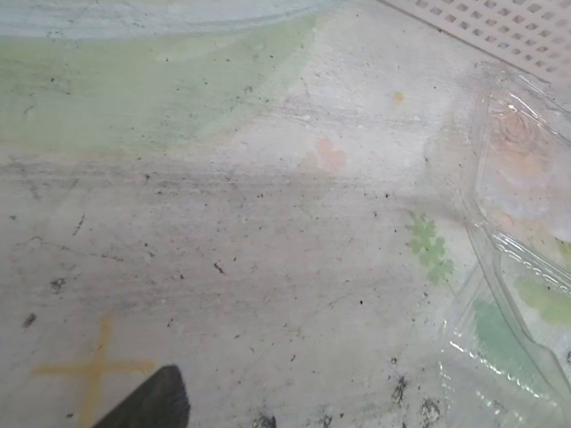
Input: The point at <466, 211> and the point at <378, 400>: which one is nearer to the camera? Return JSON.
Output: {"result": "point at <378, 400>"}
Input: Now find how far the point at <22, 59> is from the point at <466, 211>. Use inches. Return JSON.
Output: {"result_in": 8.1}
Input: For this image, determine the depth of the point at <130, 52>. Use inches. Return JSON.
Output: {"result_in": 8.4}
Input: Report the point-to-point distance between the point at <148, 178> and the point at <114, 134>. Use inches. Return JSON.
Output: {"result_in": 0.8}
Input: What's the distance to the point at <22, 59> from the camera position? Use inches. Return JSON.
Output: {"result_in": 8.0}
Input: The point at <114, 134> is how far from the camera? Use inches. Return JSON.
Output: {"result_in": 7.9}
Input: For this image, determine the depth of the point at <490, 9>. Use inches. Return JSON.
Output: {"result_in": 9.0}
